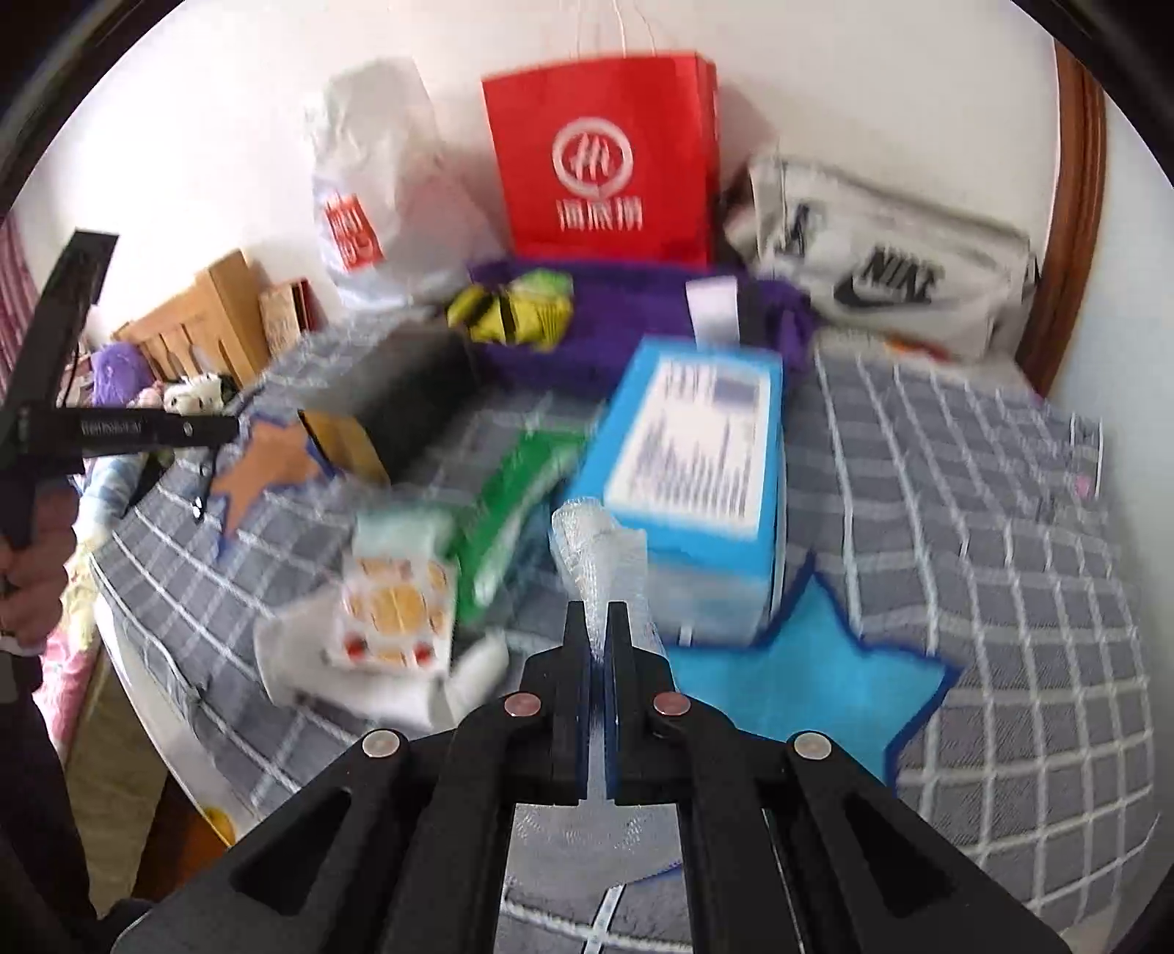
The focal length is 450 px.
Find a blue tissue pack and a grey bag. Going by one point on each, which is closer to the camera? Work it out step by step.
Blue tissue pack: pixel (682, 459), depth: about 19.7 cm
Grey bag: pixel (886, 263), depth: about 32.6 cm
Comparison: 19.7 < 32.6
Closer: blue tissue pack
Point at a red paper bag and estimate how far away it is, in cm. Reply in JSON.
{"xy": [605, 147], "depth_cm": 35.2}
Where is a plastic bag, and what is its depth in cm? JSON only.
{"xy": [401, 230], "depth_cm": 39.7}
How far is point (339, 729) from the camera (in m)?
0.176
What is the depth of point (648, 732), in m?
0.075
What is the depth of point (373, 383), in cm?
26.5
